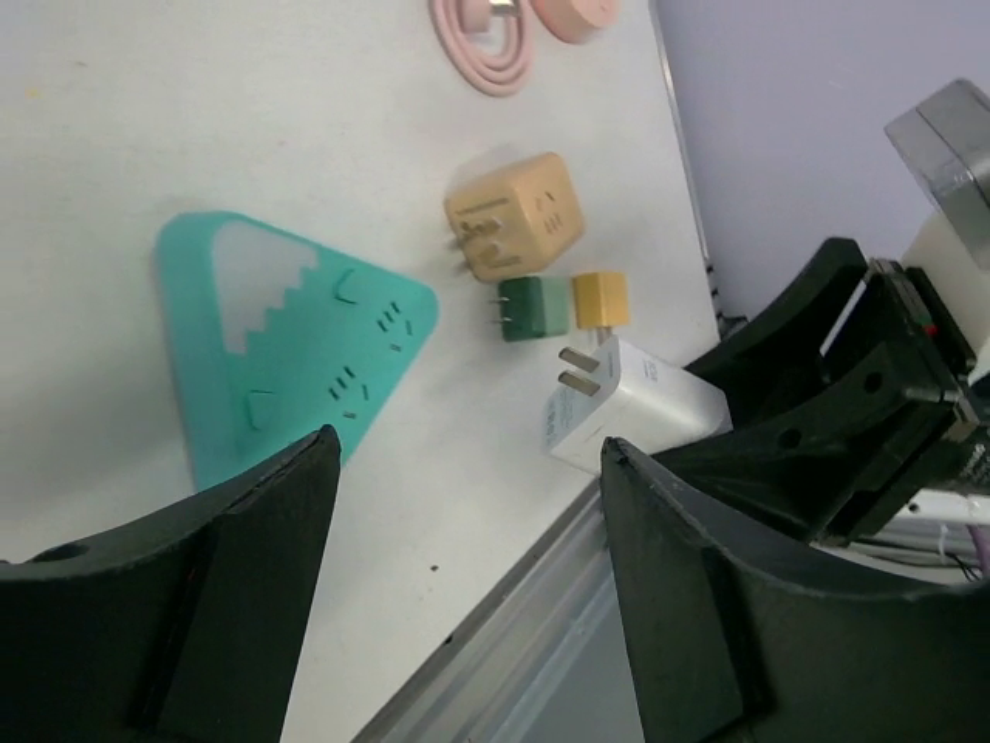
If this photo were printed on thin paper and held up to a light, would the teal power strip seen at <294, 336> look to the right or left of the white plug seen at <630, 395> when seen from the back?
Right
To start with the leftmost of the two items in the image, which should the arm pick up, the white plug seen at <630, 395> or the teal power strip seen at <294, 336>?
The teal power strip
